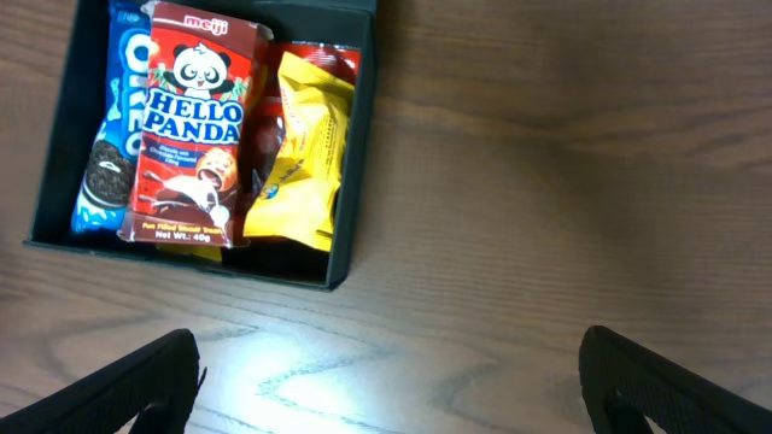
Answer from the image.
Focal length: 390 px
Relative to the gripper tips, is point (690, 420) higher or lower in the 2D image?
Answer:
Lower.
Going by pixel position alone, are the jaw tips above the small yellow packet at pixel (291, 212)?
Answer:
No.
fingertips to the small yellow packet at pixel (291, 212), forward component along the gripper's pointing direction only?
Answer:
14.0 cm.
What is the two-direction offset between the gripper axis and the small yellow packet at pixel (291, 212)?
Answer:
5.5 cm left, 2.4 cm down.
